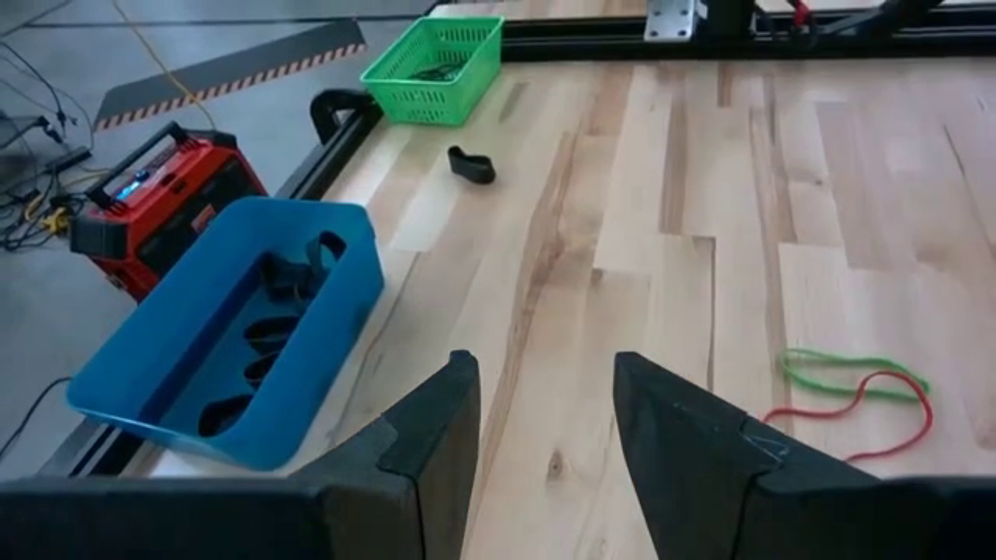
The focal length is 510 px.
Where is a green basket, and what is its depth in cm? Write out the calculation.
Pixel: (441, 41)
Opposite edges: (364, 71), (497, 71)
Span in pixels = 497 − 364 = 133 px
Real span ≈ 14.6 cm
Depth = focal length × real span ÷ span in pixels = 510 × 14.6 ÷ 133 = 56.0 cm
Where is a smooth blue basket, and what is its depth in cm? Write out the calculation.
Pixel: (164, 371)
Opposite edges: (165, 279), (337, 372)
Span in pixels = √((337 − 165)² + (372 − 279)²) = 196 px
Real span ≈ 13.8 cm
Depth = focal length × real span ÷ span in pixels = 510 × 13.8 ÷ 196 = 35.9 cm
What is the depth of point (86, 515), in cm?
3.5
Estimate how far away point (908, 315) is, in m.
0.317
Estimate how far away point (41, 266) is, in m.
1.897
